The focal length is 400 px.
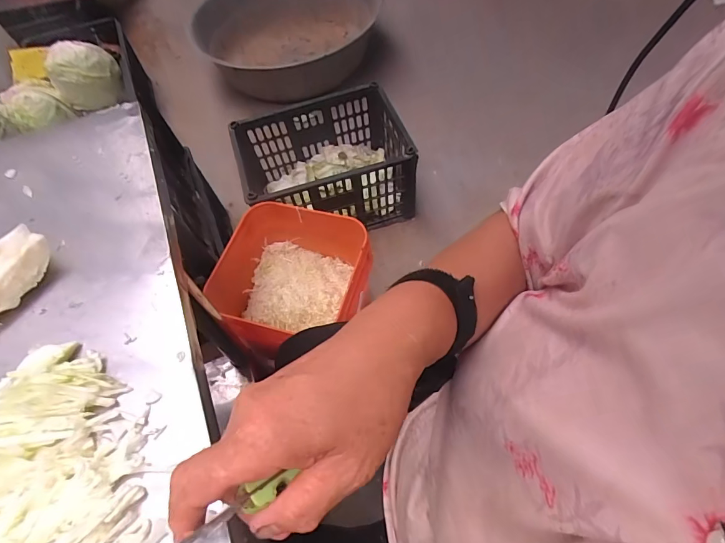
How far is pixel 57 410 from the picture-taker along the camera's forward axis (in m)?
0.268

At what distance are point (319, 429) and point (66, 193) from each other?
36.5 centimetres

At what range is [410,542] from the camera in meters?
0.359

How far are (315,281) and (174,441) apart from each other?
0.691 metres

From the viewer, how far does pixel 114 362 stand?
0.301 m

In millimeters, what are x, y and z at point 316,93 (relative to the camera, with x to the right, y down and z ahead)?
(-190, -743, 1662)

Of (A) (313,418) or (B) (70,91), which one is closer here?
(A) (313,418)

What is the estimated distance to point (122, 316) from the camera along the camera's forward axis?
32.1 centimetres

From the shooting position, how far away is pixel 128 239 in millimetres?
367

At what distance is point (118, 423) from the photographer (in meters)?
0.275

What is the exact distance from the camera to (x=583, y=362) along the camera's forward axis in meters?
0.208

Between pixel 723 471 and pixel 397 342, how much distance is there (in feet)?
0.441

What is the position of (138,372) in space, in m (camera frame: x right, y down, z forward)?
(-0.167, 0.075, 0.296)

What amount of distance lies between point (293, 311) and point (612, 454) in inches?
31.83

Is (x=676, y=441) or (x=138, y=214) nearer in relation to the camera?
(x=676, y=441)

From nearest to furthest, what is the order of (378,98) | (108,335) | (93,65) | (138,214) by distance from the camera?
(108,335) < (138,214) < (93,65) < (378,98)

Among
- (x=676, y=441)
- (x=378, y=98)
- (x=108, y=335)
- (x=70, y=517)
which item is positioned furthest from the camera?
(x=378, y=98)

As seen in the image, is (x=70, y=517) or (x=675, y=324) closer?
(x=675, y=324)

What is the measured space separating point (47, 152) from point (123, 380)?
0.285 metres

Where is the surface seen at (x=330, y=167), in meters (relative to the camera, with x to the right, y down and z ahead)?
(-0.102, -0.328, 1.258)

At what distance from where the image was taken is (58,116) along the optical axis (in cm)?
83.5

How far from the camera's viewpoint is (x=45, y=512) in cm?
24.1

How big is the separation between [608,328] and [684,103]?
0.377 feet
